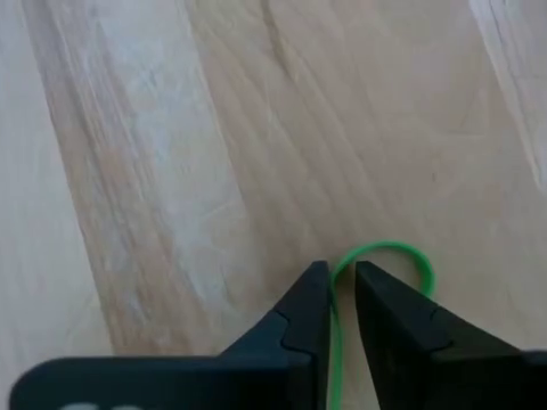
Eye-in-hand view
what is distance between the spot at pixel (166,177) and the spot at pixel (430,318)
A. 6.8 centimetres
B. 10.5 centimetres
A. 6.8 centimetres
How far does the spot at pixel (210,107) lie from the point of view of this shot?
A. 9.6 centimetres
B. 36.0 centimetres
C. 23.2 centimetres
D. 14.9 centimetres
A. 9.6 centimetres
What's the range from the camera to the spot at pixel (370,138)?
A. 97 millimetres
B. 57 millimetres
A. 97 millimetres
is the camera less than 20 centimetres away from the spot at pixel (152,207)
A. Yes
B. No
A. Yes
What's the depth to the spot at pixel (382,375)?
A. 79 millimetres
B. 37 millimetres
A. 79 millimetres
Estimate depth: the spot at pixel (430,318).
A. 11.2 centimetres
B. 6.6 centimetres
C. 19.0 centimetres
B. 6.6 centimetres
